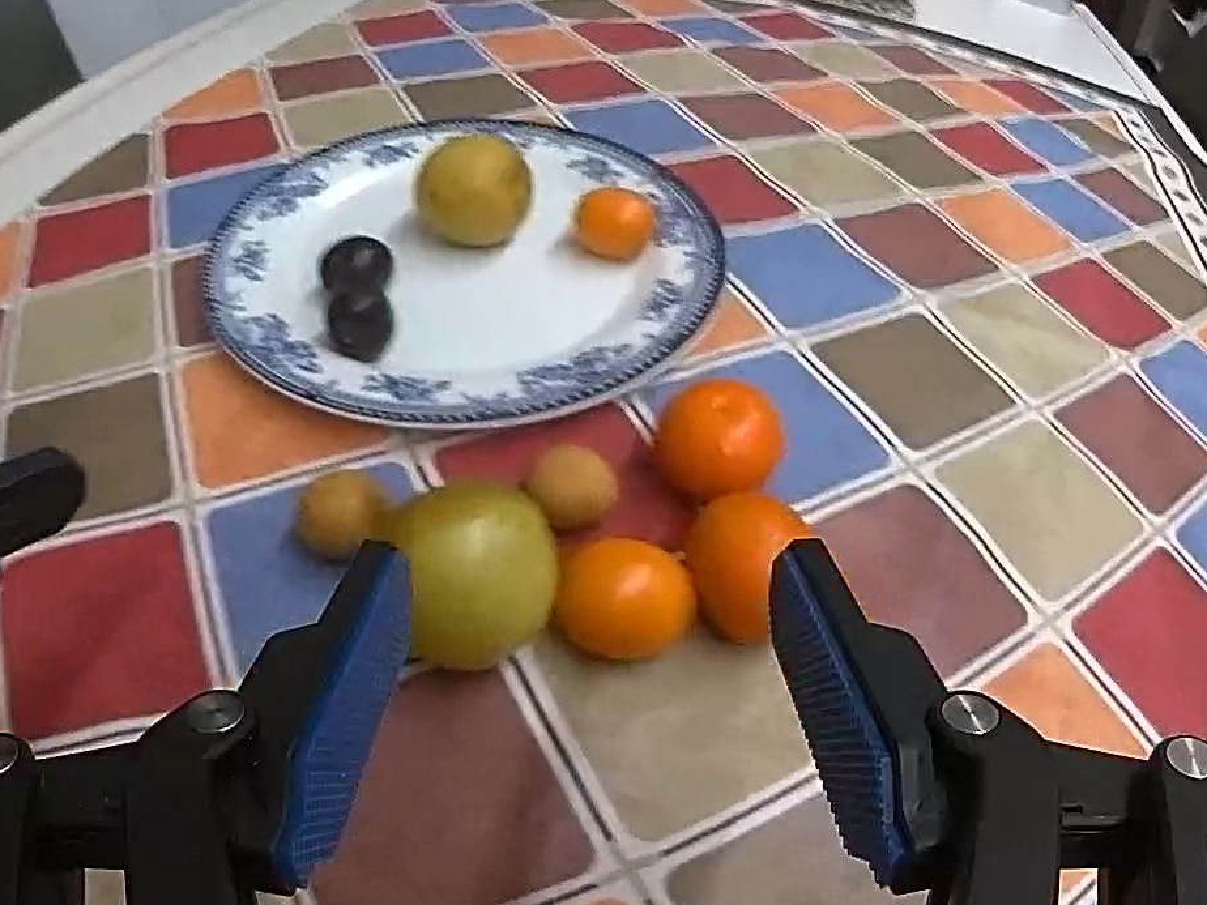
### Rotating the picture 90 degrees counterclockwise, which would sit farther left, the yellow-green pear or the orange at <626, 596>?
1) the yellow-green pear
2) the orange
1) the yellow-green pear

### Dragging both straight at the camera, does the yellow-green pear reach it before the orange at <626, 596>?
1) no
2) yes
1) no

